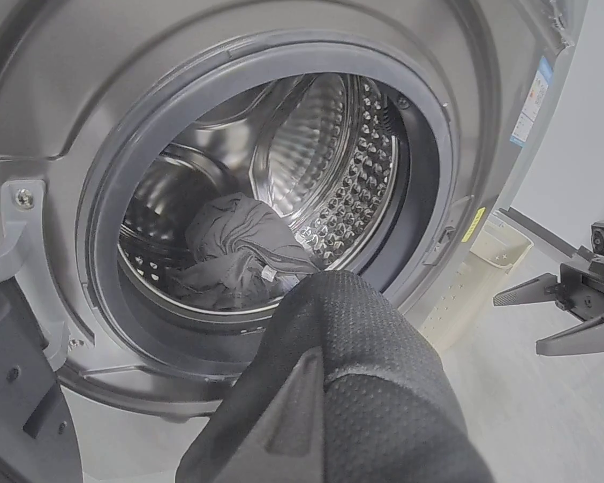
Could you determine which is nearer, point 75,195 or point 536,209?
point 75,195

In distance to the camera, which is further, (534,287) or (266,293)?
(266,293)

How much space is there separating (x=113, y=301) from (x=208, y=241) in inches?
10.30

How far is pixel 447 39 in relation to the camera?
153 millimetres

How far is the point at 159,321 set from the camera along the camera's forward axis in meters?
0.236

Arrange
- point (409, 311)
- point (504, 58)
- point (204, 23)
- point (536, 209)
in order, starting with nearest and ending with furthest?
point (204, 23), point (504, 58), point (409, 311), point (536, 209)

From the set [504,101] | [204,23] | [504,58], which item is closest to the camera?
[204,23]

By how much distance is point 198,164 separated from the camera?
414mm

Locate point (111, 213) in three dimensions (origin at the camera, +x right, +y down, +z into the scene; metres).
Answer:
(-0.097, -0.012, 0.127)

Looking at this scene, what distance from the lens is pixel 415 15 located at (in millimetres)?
133

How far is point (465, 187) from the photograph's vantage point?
0.924ft

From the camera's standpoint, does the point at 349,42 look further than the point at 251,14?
Yes

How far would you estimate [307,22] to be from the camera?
11.5 cm

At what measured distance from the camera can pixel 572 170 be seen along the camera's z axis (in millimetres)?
1457

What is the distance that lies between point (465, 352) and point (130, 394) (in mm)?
867

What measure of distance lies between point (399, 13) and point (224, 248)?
37.8 centimetres

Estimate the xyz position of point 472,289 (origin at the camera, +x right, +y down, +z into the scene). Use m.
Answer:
(0.397, 0.125, 0.584)

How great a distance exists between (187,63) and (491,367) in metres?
0.996

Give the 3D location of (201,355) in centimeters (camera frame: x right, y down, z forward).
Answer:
(-9.5, 10.8, 25.0)

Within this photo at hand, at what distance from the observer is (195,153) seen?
0.400 m

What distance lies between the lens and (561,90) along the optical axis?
4.246 ft

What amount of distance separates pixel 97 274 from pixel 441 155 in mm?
272

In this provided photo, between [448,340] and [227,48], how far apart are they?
0.843 metres
